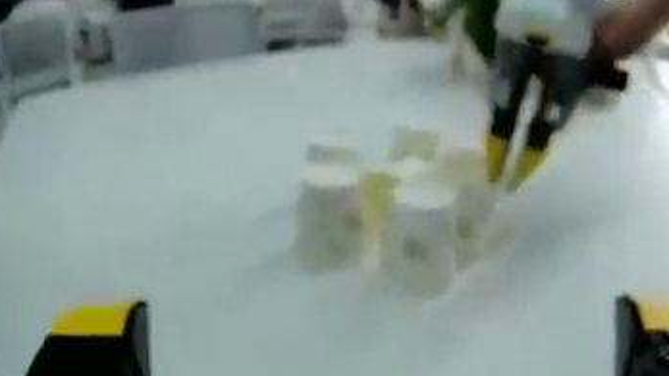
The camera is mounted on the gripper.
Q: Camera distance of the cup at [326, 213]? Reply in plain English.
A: The camera sees the cup at [326, 213] at a depth of 33.6 centimeters.
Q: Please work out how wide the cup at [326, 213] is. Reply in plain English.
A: The width of the cup at [326, 213] is 5.5 centimeters.
